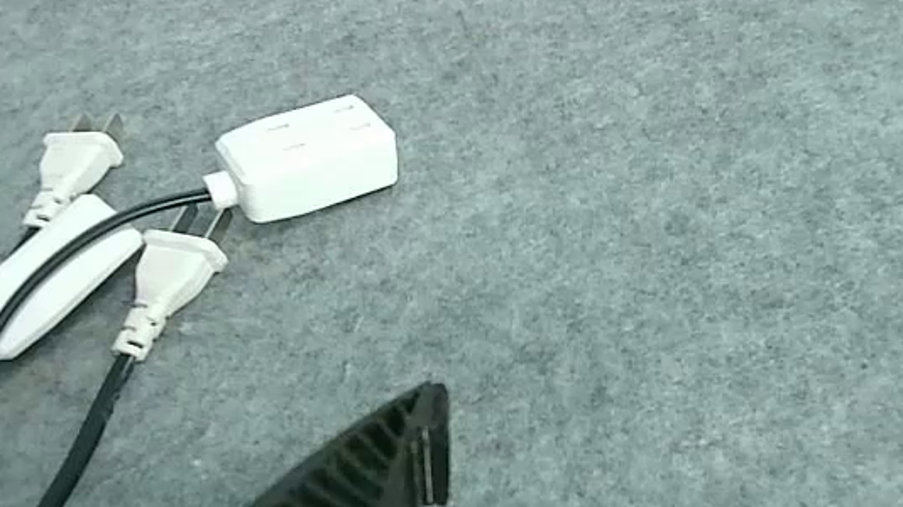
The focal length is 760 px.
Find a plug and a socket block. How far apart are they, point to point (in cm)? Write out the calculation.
Plug: at (169, 276), depth ≈ 22.2 cm
Socket block: at (308, 156), depth ≈ 22.3 cm
Offset across the image ≈ 5.3 cm
Depth offset = 22.3 - 22.2 = 0.1 cm
Straight-line distance = sqrt(offset across the image^2 + depth offset^2) = sqrt(5.3^2 + 0.1^2) = 5.3 cm
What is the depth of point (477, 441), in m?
0.190
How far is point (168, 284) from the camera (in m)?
0.222
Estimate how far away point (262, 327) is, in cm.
21.7
